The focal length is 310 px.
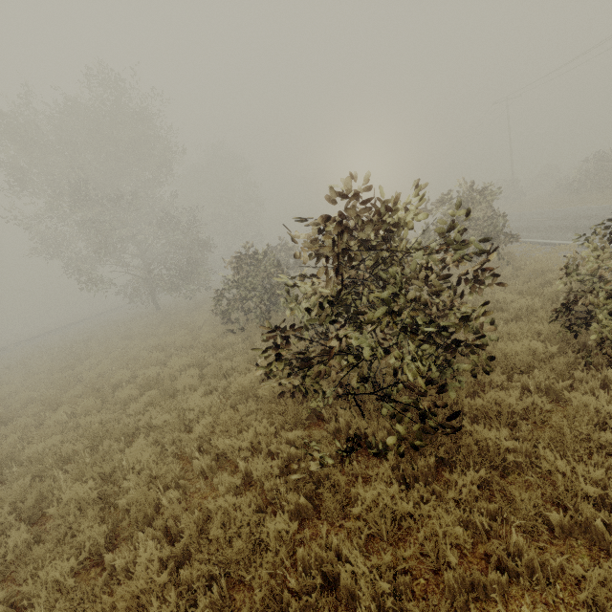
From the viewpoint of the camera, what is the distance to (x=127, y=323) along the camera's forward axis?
23.8 metres

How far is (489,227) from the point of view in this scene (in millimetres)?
11656

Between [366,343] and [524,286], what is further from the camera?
[524,286]

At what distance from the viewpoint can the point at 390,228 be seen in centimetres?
433

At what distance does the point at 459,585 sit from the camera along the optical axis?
2.77 meters

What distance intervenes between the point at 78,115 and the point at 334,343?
2571cm

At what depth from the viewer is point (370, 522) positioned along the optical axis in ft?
11.4

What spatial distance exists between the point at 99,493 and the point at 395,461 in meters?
4.89

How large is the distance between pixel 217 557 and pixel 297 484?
1.20 meters

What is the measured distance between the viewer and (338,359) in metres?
4.48

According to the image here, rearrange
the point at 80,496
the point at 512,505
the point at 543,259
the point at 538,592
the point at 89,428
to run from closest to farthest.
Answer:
the point at 538,592 < the point at 512,505 < the point at 80,496 < the point at 89,428 < the point at 543,259

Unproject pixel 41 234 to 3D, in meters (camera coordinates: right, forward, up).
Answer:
(-20.59, 23.83, 5.55)

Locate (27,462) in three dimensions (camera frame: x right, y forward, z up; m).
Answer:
(-5.93, 6.51, -3.33)

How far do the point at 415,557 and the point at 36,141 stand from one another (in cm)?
2681

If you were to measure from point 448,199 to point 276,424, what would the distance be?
36.2 ft

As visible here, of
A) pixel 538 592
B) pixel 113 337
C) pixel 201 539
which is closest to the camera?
pixel 538 592

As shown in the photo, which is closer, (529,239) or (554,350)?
(554,350)

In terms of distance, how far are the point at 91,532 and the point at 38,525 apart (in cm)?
209

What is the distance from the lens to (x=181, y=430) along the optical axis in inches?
259

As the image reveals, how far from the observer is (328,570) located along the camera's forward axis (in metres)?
3.07

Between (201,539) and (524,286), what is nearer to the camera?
(201,539)
